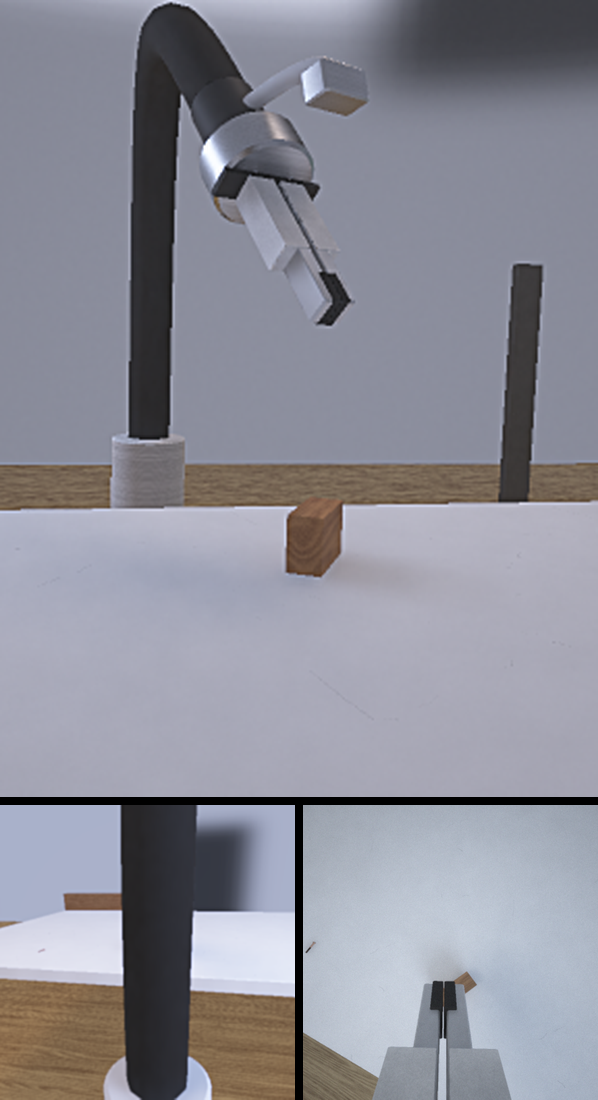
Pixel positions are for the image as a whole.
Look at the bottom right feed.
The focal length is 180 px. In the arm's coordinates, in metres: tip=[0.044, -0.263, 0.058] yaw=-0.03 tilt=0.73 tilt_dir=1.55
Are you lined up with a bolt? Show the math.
Bolt: pixel (310, 947)
Going straight down, the gripper lands at: (444, 996)
Error right in the picture: about -0.235 m
Error up in the picture: about 0.081 m
Picture right, in the arm's axes = (cos(yaw), sin(yaw)) = (cos(-0.03), sin(-0.03)) = (1.000, -0.030)
Picture up, in the arm's axes = (-sin(yaw), cos(yaw)) = (0.030, 1.000)
Move = error right * picture right + error up * picture up = -0.235 * (1.000, -0.030) + 0.081 * (0.030, 1.000) = (-0.233, 0.088) m
Goal = tip + move = (0.044, -0.263) + (-0.233, 0.088) = (-0.189, -0.175) m
Distance to move = sqrt((-0.233)^2 + 0.088^2) = 0.249 m
Lined up (within 0.02 m)? 0.249 >= 0.02, so no
